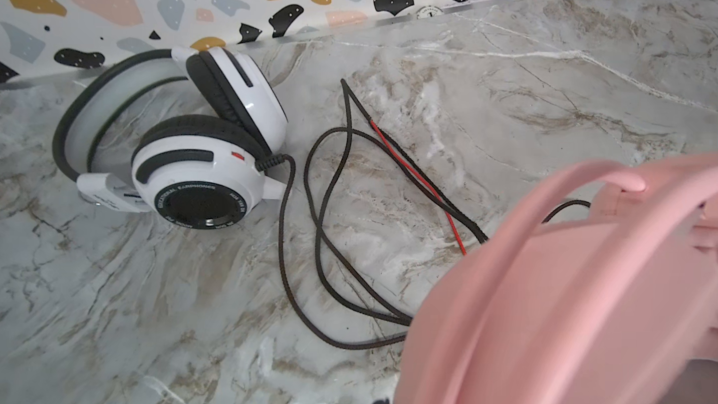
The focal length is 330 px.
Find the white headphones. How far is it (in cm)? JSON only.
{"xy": [202, 158], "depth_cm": 25.7}
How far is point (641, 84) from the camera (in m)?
0.428
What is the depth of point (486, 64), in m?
0.431
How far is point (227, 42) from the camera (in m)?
0.449
